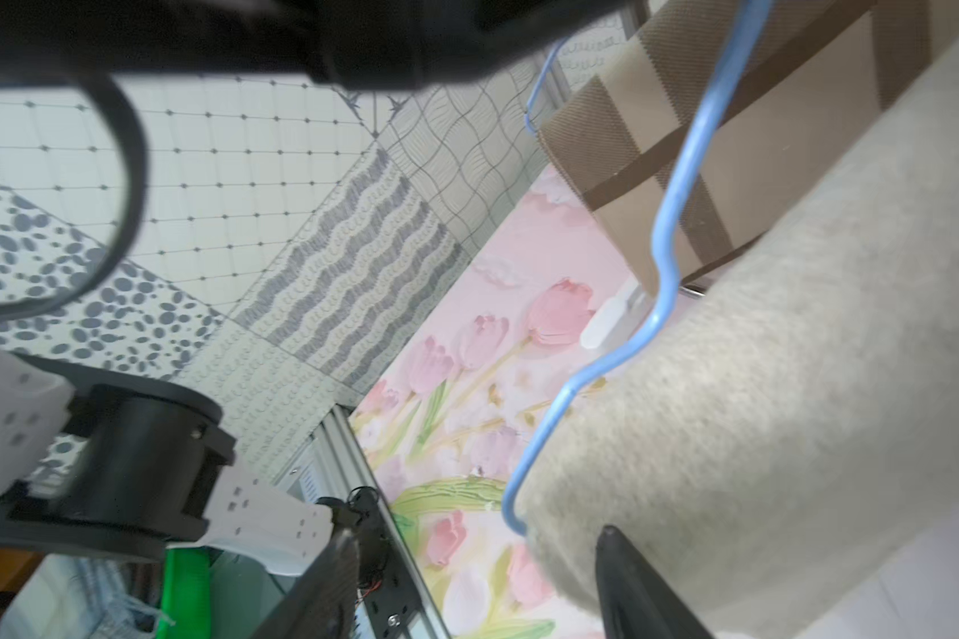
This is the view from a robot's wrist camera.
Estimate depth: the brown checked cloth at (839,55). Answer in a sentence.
The brown checked cloth at (839,55) has a depth from the camera of 26.2 cm.
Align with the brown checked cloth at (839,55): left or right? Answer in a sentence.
With respect to the fingers, the brown checked cloth at (839,55) is located on the right.
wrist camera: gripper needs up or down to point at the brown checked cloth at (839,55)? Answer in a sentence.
Aiming the end effector at the brown checked cloth at (839,55) requires, in the camera image, a move up.
